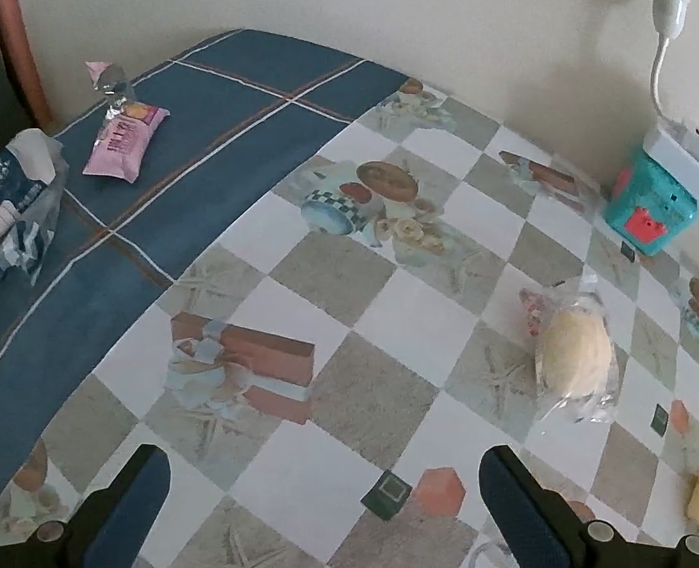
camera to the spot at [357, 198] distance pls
About 30.3cm.
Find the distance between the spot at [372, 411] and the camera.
21.6cm, roughly.
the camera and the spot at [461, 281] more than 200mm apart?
Yes.
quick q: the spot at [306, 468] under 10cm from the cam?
No.
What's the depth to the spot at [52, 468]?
Estimated at 16.5cm.
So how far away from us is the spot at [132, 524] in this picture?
Approximately 6.9cm.
